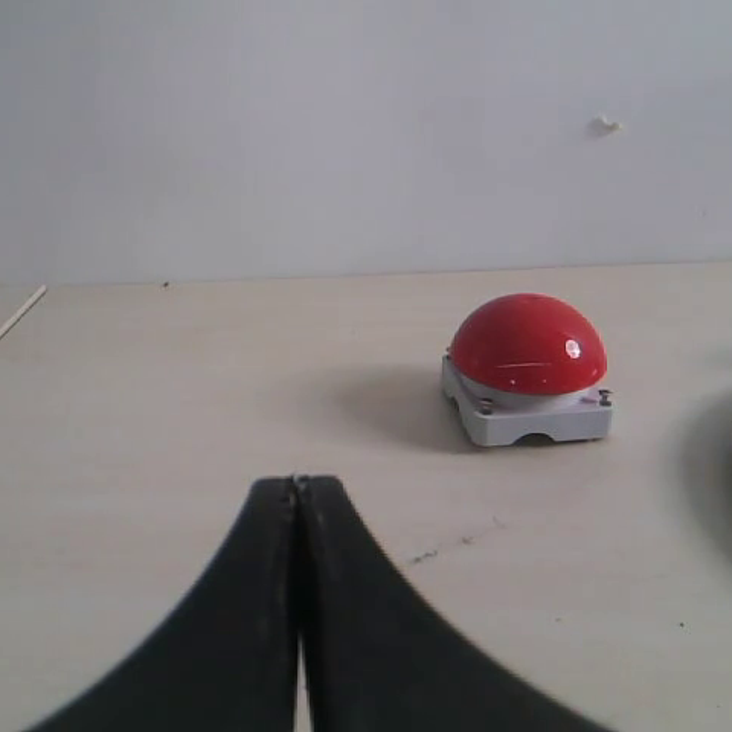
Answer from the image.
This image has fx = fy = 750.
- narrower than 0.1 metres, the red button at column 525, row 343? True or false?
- true
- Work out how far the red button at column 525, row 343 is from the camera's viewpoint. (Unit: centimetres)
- 44.3 centimetres
